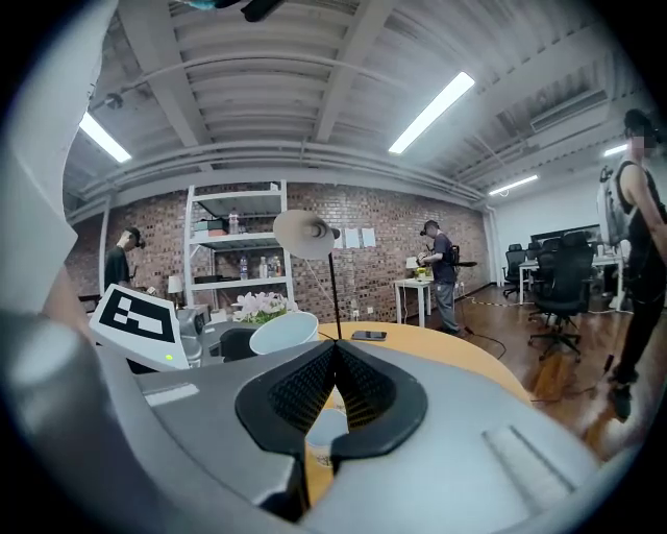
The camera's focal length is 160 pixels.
What depth does the camera see the spot at (445, 243) at? 1.69 metres, roughly.
Estimate how far the spot at (353, 318) lies from the spot at (445, 243) in the physical scene. Roughly 1.57 metres in a straight line.
Which one is deeper in the image, the spot at (399, 161) or the spot at (452, 188)? Looks like the spot at (452, 188).
Please report the distance between the lens and the spot at (216, 178). I'd estimate 1.68 metres.
The spot at (353, 318) is how far from the camera? Maybe 2.15 metres.
what depth is the spot at (385, 244) at Its depth is about 2.39 metres.
If I'm looking through this camera, how far away is the spot at (395, 227)? 2.48 metres.
Could you tell me how far apart the spot at (385, 244) and the spot at (399, 161) really are? Looks like 1.31 metres.
